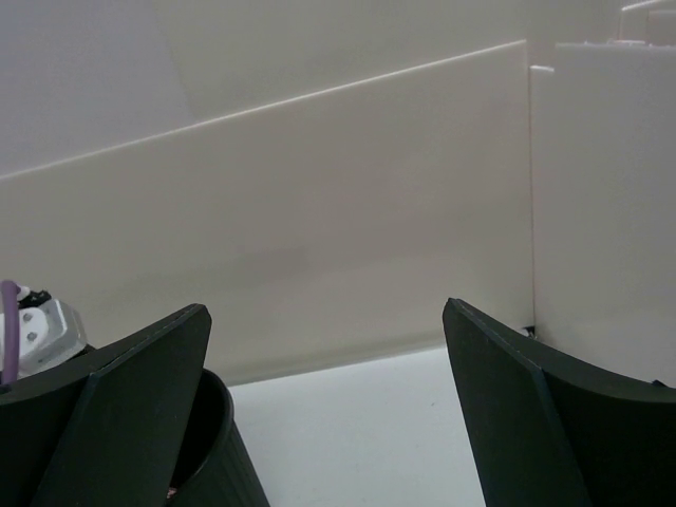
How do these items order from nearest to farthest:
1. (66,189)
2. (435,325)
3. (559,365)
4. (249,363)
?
(559,365) < (66,189) < (435,325) < (249,363)

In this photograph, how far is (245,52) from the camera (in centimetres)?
64.5

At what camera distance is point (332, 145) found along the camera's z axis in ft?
2.302

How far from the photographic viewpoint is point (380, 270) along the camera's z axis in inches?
32.23

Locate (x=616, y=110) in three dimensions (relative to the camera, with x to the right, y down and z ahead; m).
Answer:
(0.316, -0.167, 0.472)

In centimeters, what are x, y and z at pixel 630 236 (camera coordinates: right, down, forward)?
(34.6, -2.4, 49.3)

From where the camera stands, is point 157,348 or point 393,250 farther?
point 393,250

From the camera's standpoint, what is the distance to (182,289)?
2.774ft

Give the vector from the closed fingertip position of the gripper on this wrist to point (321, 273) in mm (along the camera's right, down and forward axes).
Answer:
(-31, 13, 673)

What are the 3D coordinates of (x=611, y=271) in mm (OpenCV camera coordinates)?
(360, 20, 549)

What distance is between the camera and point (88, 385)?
79 millimetres

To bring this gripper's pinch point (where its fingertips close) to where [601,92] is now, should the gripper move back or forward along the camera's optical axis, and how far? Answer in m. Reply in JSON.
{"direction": "forward", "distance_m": 0.341}

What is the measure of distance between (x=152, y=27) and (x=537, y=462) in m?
0.747

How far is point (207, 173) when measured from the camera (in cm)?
72.7

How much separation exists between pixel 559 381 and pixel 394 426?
72.2 cm

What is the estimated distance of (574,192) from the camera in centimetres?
59.9

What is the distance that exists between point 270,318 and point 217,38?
1.726ft

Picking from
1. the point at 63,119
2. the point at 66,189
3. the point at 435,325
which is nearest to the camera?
the point at 63,119

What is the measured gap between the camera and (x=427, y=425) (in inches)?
28.52

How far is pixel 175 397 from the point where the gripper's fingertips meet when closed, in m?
0.056

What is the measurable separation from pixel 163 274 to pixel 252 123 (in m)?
0.359

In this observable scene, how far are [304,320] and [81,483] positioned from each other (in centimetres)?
80.9

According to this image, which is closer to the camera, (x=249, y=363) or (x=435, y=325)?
(x=435, y=325)

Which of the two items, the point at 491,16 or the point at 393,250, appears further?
the point at 393,250

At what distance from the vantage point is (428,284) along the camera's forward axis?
2.734 ft

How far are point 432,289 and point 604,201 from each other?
0.373 m

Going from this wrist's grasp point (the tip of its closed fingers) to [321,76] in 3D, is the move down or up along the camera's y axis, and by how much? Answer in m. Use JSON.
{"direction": "up", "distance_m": 0.305}
